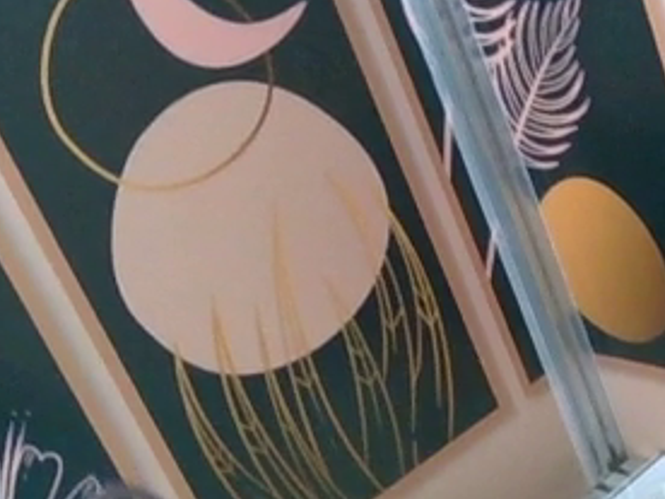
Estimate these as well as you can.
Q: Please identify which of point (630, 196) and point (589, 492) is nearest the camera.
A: point (630, 196)
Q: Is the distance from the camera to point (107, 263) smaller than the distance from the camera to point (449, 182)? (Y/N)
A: Y
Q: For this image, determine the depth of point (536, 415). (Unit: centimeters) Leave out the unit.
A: 99.6
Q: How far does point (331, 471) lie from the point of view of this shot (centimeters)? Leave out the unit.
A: 89.4
